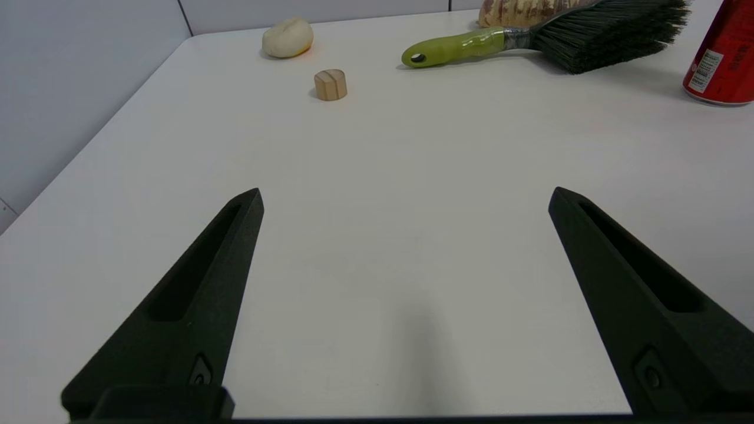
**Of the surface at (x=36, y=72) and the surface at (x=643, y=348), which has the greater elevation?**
The surface at (x=643, y=348) is higher.

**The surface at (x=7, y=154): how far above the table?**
Its height is 0.031 metres.

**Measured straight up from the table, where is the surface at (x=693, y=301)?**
It's 0.111 metres up.

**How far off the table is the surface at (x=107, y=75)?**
Its height is 0.032 metres.

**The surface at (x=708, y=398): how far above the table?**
It's 0.112 metres up.

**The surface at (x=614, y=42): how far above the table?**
It's 0.028 metres up.

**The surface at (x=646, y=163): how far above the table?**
Its height is 0.000 metres.

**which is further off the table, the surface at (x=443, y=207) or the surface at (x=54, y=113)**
It's the surface at (x=54, y=113).

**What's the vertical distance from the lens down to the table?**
It's 0.180 metres up.

